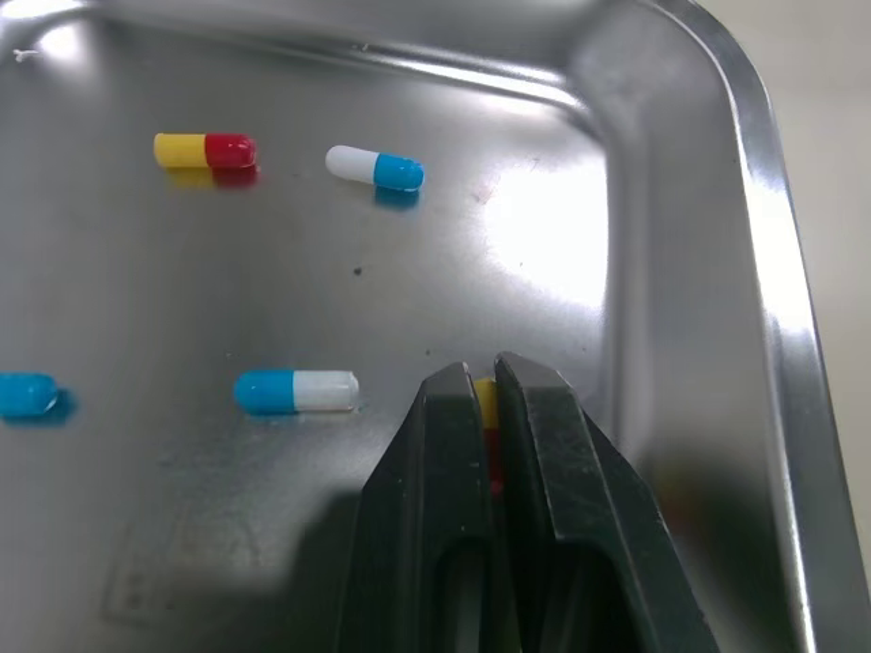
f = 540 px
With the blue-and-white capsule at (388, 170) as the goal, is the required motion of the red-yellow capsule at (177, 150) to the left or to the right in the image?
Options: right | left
right
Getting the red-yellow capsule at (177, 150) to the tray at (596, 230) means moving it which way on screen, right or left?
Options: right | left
right
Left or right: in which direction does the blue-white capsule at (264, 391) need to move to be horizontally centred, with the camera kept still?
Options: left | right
right
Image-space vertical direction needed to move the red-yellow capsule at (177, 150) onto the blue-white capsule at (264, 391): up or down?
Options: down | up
down
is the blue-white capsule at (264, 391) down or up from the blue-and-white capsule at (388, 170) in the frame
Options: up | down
down
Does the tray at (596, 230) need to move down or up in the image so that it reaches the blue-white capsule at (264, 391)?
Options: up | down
down
